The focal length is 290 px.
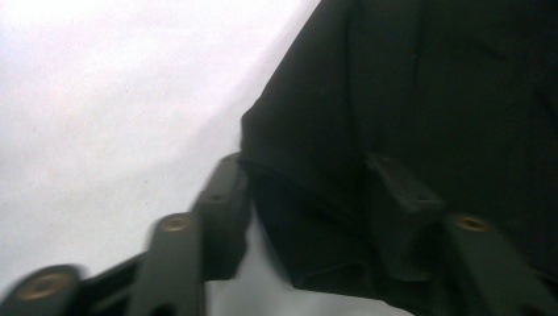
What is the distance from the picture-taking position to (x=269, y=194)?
9.0 centimetres

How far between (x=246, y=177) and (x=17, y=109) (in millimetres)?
88

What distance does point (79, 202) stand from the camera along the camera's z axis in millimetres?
99

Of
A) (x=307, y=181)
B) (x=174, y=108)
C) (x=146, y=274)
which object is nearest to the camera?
(x=146, y=274)

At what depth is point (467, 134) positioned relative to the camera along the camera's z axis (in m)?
0.109

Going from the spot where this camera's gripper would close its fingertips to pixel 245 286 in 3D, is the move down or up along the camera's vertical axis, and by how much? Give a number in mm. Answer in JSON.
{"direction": "down", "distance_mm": 39}

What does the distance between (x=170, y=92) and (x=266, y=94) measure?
0.041 metres

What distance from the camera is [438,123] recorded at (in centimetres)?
10.7

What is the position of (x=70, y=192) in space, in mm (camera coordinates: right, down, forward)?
(-73, 12, 99)

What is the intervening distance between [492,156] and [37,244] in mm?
167

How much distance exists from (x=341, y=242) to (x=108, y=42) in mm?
115

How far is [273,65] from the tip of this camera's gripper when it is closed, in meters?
0.049

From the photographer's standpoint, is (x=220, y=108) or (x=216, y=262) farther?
(x=220, y=108)

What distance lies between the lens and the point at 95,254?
0.097 m

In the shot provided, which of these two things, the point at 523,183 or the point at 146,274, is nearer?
the point at 146,274

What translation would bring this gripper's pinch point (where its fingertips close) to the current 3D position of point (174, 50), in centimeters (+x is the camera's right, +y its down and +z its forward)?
(-5.2, -5.1, 0.2)

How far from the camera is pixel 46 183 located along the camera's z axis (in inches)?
3.88

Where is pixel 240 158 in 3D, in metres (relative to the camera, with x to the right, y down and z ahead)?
(-0.012, 0.000, 0.090)

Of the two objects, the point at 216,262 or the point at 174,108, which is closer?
the point at 216,262

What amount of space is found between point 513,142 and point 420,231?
0.078 meters

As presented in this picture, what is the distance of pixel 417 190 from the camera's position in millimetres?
74

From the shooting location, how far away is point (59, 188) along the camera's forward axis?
0.099m

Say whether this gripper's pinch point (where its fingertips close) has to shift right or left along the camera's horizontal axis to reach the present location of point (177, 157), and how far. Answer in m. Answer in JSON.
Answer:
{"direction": "left", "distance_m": 0.048}

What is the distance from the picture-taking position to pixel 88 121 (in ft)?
0.344

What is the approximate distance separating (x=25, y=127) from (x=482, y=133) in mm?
170

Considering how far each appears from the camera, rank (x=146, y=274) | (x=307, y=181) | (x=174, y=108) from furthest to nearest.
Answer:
(x=174, y=108)
(x=307, y=181)
(x=146, y=274)

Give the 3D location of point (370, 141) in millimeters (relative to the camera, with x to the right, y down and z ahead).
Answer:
(32, -6, 100)
